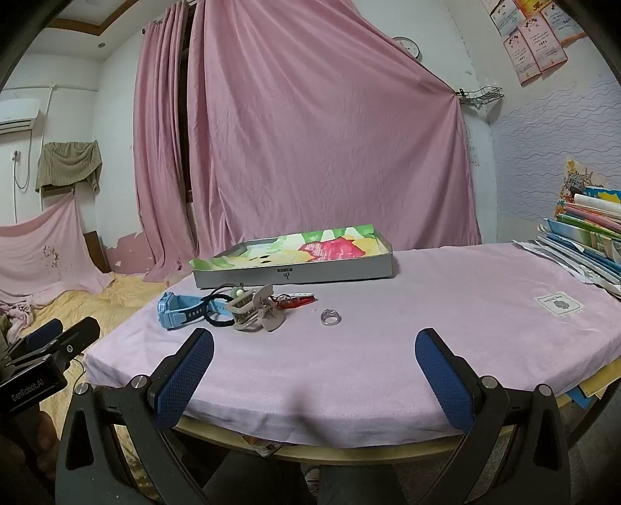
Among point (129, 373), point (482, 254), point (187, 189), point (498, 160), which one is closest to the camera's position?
point (129, 373)

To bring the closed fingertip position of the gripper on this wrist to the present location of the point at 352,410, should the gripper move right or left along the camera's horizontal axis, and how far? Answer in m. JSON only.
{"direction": "right", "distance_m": 0.027}

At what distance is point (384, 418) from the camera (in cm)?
12.9

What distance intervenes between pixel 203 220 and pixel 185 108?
0.88 meters

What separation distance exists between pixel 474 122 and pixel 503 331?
145.0cm

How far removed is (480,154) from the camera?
3.429 feet

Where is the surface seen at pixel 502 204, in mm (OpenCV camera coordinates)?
(1132, -341, 1057)

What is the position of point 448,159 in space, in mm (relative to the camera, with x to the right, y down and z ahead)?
(708, -536, 1011)

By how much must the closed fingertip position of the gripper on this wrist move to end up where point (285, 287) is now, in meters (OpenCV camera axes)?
(-0.043, 0.002, 0.236)

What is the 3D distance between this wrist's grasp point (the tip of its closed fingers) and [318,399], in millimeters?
67

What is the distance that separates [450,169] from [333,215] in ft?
2.24

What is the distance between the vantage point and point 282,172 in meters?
1.16

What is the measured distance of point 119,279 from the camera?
65.67 inches

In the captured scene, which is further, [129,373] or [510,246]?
[510,246]

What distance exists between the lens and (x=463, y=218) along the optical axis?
1096mm

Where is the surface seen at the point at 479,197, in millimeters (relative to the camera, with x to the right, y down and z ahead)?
(988, -379, 1117)

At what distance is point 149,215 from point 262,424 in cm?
194.3

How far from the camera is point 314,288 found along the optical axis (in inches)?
13.83

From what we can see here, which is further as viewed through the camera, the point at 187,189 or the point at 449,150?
the point at 187,189

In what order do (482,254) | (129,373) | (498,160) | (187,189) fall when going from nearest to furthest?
(129,373) < (482,254) < (498,160) < (187,189)

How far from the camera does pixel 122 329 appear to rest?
0.866ft

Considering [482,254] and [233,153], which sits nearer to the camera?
[482,254]

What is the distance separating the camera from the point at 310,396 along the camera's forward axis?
0.16 meters

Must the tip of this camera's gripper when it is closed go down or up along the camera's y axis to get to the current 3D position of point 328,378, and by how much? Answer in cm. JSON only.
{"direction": "down", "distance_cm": 5.6}

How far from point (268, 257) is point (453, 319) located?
418 millimetres

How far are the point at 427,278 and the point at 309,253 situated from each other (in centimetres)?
27.8

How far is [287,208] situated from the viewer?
1190mm
